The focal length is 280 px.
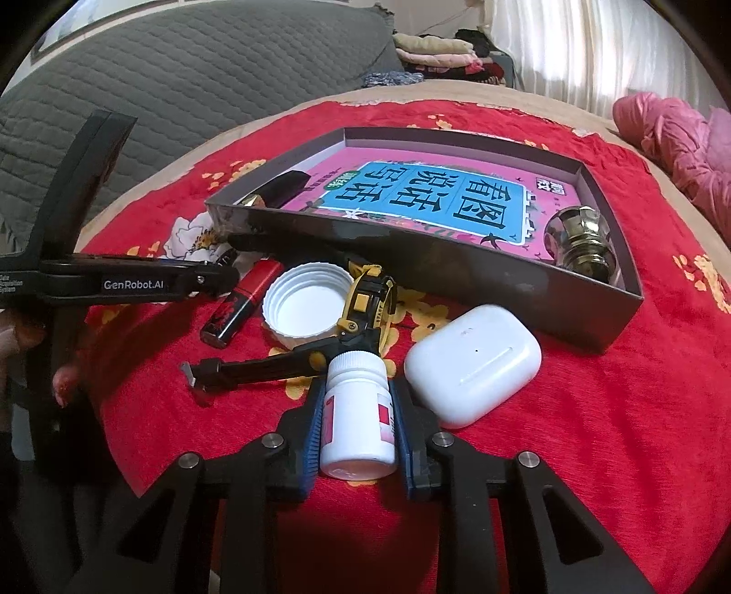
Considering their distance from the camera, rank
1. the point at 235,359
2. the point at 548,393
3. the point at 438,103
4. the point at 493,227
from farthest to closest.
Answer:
the point at 438,103 > the point at 493,227 > the point at 235,359 > the point at 548,393

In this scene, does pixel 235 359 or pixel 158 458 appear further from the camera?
pixel 235 359

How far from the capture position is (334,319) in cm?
14.3

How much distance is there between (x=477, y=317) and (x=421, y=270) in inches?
1.47

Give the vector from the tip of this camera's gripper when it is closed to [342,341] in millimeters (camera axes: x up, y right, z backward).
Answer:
(26, -8, 20)

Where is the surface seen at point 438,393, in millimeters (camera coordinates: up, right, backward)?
(-30, 29, -101)

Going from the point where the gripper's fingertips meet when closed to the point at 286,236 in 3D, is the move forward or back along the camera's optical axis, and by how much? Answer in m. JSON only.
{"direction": "forward", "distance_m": 0.042}

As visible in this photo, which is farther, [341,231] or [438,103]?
[438,103]

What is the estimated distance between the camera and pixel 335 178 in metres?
0.255

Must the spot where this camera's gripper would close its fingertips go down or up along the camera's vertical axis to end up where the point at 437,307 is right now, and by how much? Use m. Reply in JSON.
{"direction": "up", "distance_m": 0.040}

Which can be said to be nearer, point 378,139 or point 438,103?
point 378,139

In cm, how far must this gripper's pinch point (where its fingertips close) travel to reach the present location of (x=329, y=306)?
4.8

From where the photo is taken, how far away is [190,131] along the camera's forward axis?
554 millimetres

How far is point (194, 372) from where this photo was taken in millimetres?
105

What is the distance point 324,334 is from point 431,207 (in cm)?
13.1

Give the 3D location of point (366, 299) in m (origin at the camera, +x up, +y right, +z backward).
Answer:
(0.005, 0.003, -0.110)

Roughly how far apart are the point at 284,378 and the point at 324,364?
0.065 feet

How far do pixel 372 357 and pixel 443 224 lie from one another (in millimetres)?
116

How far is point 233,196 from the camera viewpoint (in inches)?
8.79

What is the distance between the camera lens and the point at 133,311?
169mm

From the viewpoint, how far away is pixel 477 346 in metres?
0.107

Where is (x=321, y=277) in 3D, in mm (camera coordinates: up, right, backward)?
(20, -22, -158)

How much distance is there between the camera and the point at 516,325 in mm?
109

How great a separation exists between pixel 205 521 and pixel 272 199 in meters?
0.224

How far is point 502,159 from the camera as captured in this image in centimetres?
24.7

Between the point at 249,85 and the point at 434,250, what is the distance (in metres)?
0.955

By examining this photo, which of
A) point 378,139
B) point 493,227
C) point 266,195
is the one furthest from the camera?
point 378,139
